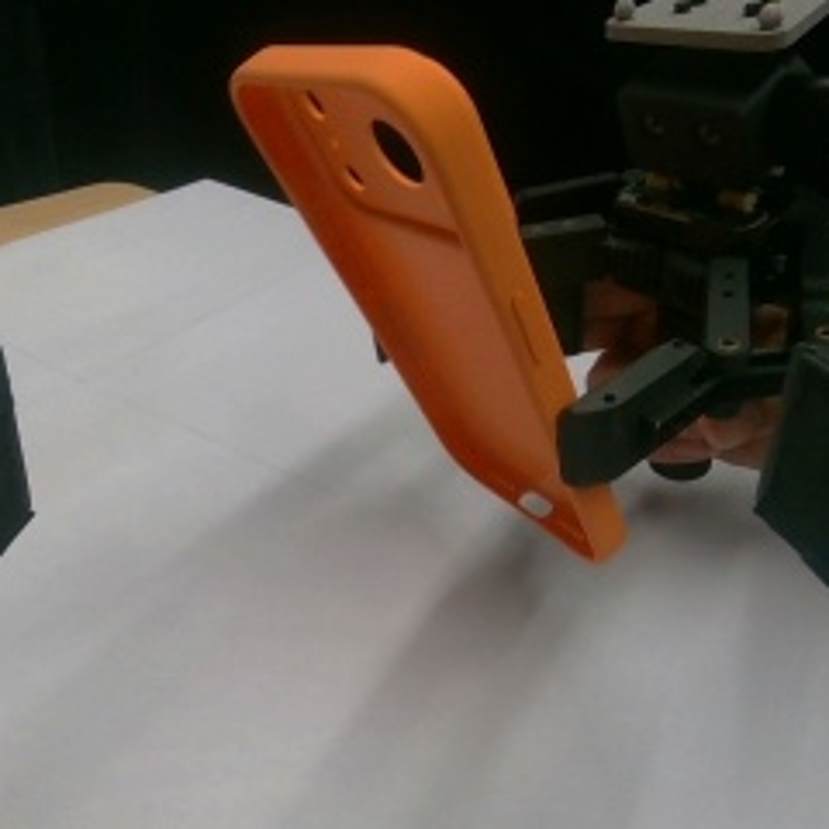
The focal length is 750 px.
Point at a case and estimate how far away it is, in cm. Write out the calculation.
Pixel: (440, 274)
Opposite edges: (316, 44), (618, 548)
Apparent size = √((618 − 316)² + (548 − 44)²) = 588 px
Real size ≈ 14.8 cm
Distance from the camera = focal length × real size / apparent size = 750 × 14.8 / 588 = 18.9 cm
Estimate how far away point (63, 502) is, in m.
0.27
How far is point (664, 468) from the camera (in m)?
0.28
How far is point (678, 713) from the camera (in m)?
0.23
